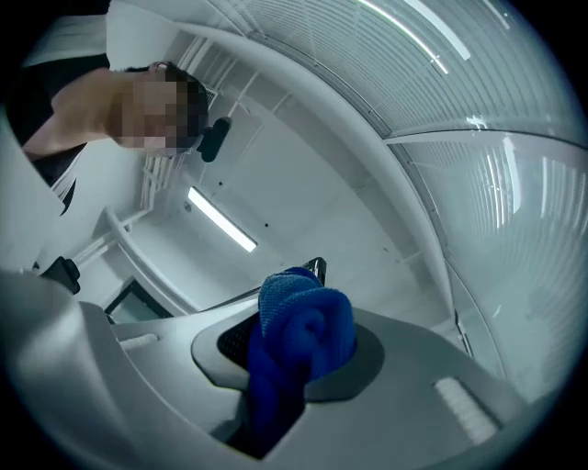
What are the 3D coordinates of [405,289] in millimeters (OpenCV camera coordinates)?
(2220, 1195, 2135)

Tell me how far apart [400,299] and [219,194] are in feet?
13.201

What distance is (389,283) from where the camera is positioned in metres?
2.166

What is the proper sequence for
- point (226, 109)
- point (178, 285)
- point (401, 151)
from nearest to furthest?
point (401, 151), point (226, 109), point (178, 285)

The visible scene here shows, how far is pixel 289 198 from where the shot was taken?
1.896 meters

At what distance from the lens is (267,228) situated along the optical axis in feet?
7.242

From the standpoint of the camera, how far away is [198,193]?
1529mm

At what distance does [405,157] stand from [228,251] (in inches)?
113.70

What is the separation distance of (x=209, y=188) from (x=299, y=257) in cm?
194.1

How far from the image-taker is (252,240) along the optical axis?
170.6cm

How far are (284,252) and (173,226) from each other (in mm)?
2217

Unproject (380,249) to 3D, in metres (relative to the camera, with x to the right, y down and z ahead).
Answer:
(1.370, 0.319, 1.918)

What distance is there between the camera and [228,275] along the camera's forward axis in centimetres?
257.4

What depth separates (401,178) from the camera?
0.755 metres

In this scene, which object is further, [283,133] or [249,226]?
[249,226]

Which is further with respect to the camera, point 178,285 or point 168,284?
point 178,285

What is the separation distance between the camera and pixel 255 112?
4.631ft

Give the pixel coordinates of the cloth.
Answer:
(303, 331)
